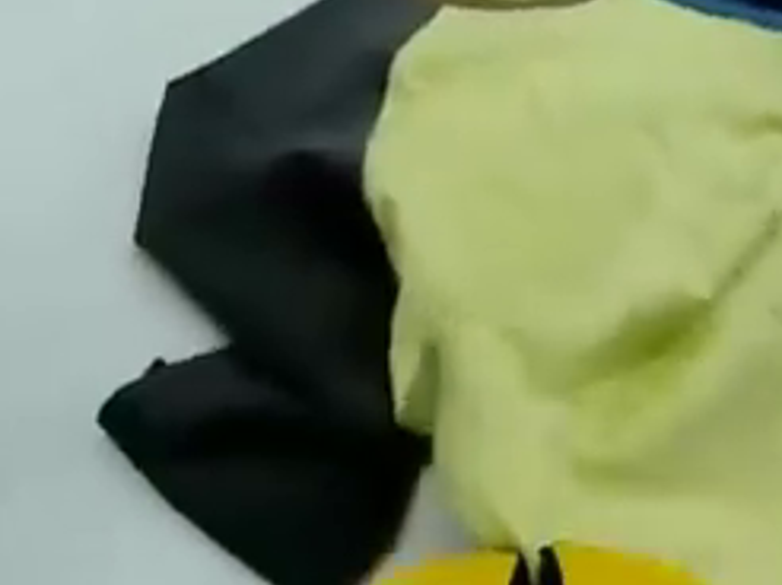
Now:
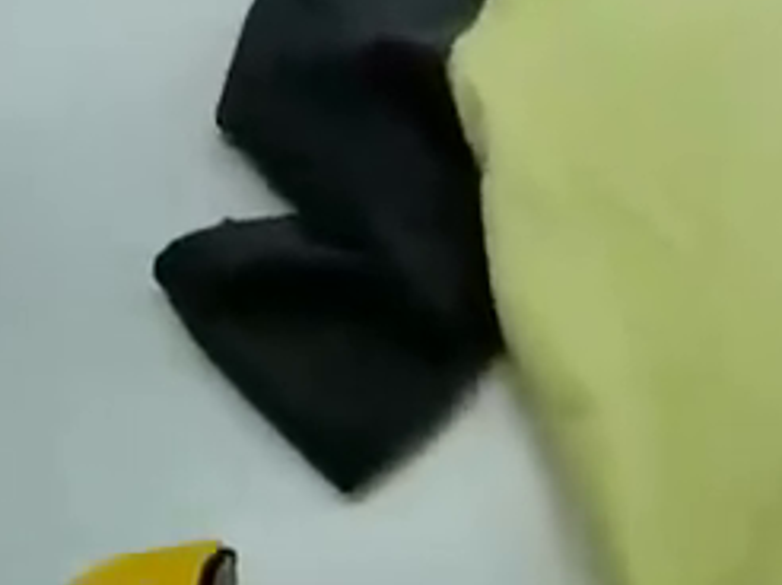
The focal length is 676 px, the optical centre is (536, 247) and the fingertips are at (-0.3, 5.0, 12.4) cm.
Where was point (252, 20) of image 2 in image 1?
[162, 124]
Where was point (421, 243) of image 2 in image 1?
[344, 368]
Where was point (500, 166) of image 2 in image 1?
[410, 272]
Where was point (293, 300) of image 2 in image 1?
[237, 443]
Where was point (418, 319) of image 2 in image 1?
[355, 454]
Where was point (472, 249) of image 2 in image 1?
[385, 368]
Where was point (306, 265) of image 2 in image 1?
[245, 407]
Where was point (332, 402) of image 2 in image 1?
[286, 546]
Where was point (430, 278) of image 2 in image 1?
[356, 407]
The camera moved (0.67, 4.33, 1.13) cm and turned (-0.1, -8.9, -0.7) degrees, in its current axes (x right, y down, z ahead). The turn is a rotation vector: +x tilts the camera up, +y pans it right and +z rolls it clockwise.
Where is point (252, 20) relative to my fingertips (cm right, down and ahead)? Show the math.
Match in image 1: (162, 124)
Lens distortion: too large to triangulate
Depth by eye: about 24.4 cm
Right of the camera: about -11.4 cm
Down from the camera: about -9.1 cm
Offset = (right, down, depth) - fingertips = (-11.4, -9.1, 24.4) - (-0.3, 5.0, 12.4) = (-11.1, -14.1, 12.0) cm
Is that point where the fingertips would close? no
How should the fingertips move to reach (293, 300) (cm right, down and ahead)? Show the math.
Match in image 1: (237, 443)
Lens distortion: too large to triangulate
Depth by eye: about 18.2 cm
Right of the camera: about -6.9 cm
Down from the camera: about 1.5 cm
Offset = (right, down, depth) - fingertips = (-6.9, 1.5, 18.2) - (-0.3, 5.0, 12.4) = (-6.6, -3.5, 5.8) cm
Is that point where the fingertips would close? no
